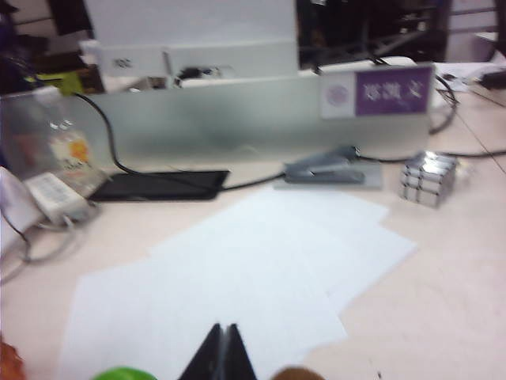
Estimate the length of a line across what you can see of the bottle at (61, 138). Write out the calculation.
Actual size ≈ 21.0 cm
Edges: (37, 90), (89, 194)
Size in pixels = √((89 − 37)² + (194 − 90)²) = 116 px
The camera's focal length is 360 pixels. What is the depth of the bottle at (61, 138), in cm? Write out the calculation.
Distance from the camera = focal length × actual size ÷ size in pixels = 360 × 21.0 ÷ 116 = 65.2 cm
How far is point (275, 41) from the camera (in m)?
0.741
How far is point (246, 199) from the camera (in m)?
0.619
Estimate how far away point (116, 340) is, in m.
0.397
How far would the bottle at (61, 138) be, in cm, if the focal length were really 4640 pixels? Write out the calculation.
Distance from the camera = focal length × actual size ÷ size in pixels = 4640 × 21.0 ÷ 116 = 840.0 cm
